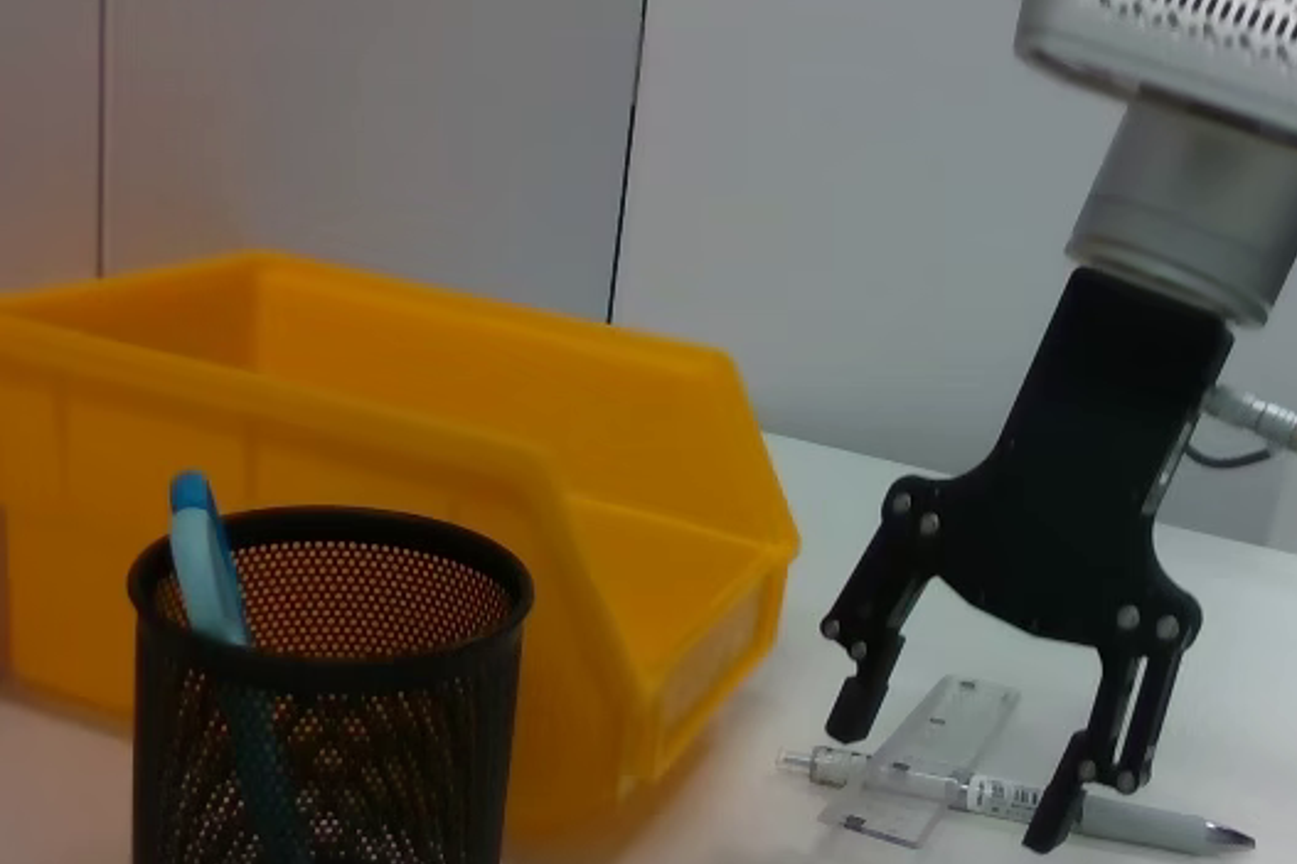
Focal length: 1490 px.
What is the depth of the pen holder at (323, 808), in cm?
30.3
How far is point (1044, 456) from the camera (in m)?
0.365
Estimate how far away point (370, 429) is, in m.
0.388
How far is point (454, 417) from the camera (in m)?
0.525
